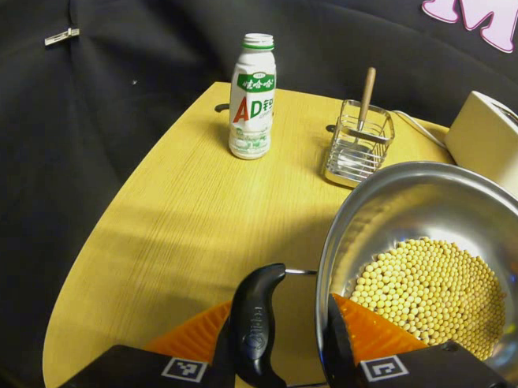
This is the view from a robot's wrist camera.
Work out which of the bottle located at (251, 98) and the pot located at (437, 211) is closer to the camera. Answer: the pot
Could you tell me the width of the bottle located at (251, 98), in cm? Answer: ~5.5 cm
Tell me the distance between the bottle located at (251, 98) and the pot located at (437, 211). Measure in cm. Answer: ~25.7 cm
